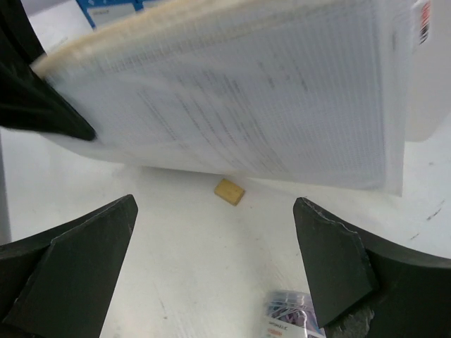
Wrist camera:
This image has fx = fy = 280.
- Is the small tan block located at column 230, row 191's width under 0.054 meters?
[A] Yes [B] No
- [A]
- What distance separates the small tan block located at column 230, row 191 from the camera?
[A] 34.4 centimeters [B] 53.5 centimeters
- [A]
